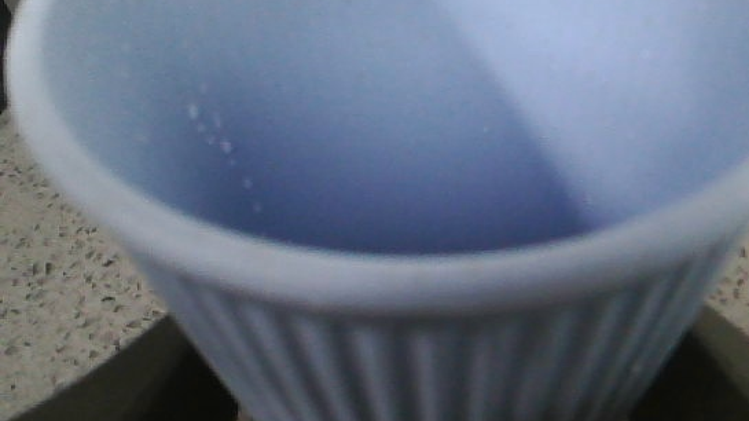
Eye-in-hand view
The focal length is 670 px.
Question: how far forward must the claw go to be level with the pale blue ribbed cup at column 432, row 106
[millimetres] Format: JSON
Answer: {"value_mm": 24}

